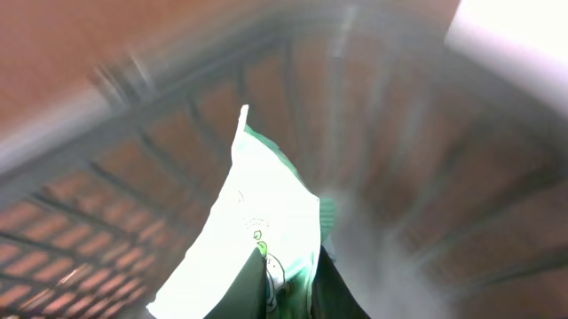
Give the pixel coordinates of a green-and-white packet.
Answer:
[257, 221]

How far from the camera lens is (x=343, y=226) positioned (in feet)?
1.173

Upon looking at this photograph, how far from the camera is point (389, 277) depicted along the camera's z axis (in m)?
0.320

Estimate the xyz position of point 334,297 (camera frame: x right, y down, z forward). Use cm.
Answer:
(1.0, 2.9, 6.2)

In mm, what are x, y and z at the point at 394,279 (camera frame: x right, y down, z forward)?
(121, 133, 319)

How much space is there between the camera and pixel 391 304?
30.8cm

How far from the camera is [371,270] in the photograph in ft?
1.074

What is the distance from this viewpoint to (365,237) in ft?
1.132

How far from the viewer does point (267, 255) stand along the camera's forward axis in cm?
9.5

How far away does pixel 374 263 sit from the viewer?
330mm

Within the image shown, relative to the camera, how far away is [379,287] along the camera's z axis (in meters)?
0.317
